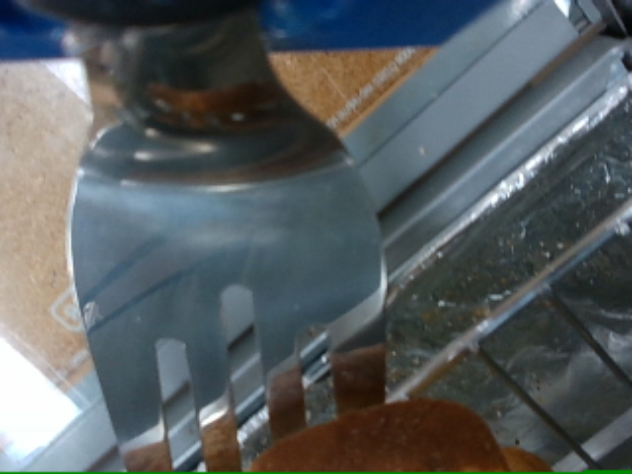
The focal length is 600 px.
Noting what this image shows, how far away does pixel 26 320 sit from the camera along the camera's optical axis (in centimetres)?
24.8

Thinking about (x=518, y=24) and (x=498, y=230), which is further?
(x=498, y=230)

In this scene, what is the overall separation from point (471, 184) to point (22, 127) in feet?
0.524

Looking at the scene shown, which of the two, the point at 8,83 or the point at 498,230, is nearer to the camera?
the point at 498,230

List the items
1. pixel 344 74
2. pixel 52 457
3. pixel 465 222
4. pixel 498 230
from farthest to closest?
pixel 344 74
pixel 52 457
pixel 498 230
pixel 465 222

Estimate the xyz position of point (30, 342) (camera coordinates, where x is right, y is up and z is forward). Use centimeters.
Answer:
(-12.2, -4.5, 25.2)

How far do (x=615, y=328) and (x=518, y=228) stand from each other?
58 mm

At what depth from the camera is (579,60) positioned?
0.517ft

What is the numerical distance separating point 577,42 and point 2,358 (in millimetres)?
243

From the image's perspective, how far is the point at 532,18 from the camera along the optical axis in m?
0.159

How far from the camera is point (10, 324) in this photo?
0.248 metres

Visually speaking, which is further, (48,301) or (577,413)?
(48,301)

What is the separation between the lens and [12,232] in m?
0.232

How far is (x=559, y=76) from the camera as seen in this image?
159 millimetres

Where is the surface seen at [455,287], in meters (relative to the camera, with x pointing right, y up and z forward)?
(0.040, -0.016, 0.188)

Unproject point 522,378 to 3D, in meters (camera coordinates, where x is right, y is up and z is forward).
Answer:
(0.068, -0.050, 0.209)

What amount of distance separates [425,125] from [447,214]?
25 millimetres

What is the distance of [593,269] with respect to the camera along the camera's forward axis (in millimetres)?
196

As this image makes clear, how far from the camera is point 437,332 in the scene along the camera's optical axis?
0.639ft

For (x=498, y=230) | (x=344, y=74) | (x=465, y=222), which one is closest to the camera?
(x=465, y=222)

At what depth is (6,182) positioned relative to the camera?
0.225m

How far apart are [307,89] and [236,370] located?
0.356 ft
